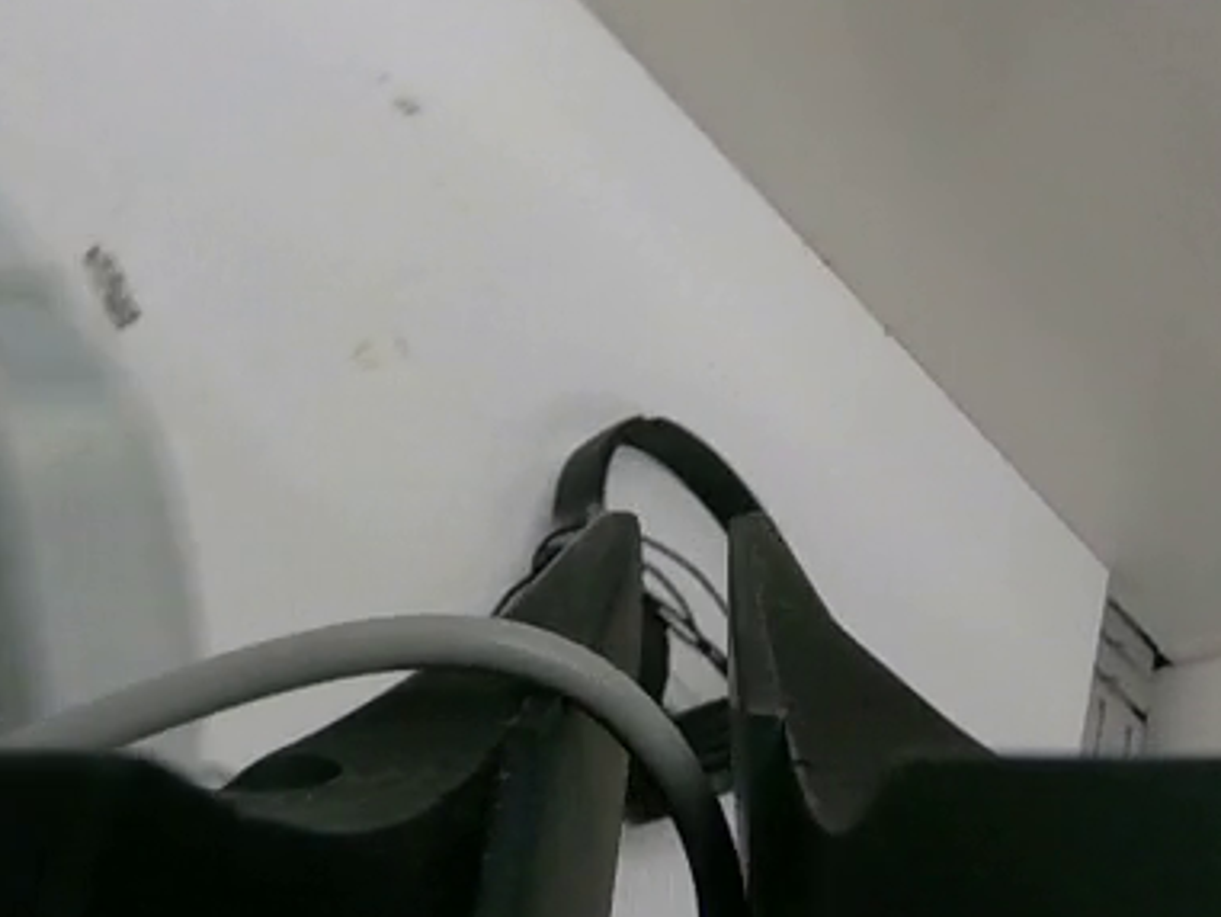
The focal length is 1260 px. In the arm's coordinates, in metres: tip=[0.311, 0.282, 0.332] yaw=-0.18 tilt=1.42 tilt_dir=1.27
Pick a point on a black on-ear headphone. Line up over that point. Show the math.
Black on-ear headphone: at (671, 444)
Spot straight below the gripper: (11, 849)
Gap right in the picture ~ 0.220 m
Gap up in the picture ~ 0.195 m
Picture right, in the arm's axes = (cos(yaw), sin(yaw)) = (cos(-0.18), sin(-0.18)) = (0.984, -0.179)
Picture up, in the arm's axes = (-sin(yaw), cos(yaw)) = (0.179, 0.984)
Move = gap right * picture right + gap up * picture up = 0.220 * (0.984, -0.179) + 0.195 * (0.179, 0.984) = (0.251, 0.152) m
New position = tip + move = (0.311, 0.282) + (0.251, 0.152) = (0.562, 0.434) m
Distance to move = sqrt(0.251**2 + 0.152**2) = 0.293 m
Already lined up (within 0.02 m)? 0.293 >= 0.02, so no
